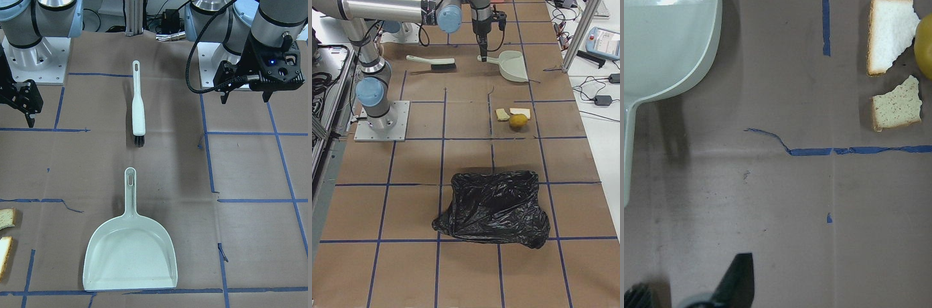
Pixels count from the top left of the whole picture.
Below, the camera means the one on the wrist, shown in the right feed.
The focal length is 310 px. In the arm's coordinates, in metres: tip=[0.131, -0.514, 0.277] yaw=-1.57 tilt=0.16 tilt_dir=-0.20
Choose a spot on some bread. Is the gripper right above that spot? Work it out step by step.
Bread: pixel (890, 34)
Where the gripper would land: (827, 196)
Error right in the image ≈ 0.090 m
Error up in the image ≈ 0.220 m
Image right, in the arm's axes = (cos(yaw), sin(yaw)) = (cos(-1.57), sin(-1.57)) = (0.001, -1.000)
Image up, in the arm's axes = (-sin(yaw), cos(yaw)) = (1.000, 0.001)
Move = error right * image right + error up * image up = 0.090 * (0.001, -1.000) + 0.220 * (1.000, 0.001) = (0.220, -0.090) m
New position = tip + move = (0.131, -0.514) + (0.220, -0.090) = (0.351, -0.604) m
Length of the move = sqrt(0.220^2 + (-0.090)^2) = 0.238 m
Lined up (within 0.02 m)? 0.238 >= 0.02, so no
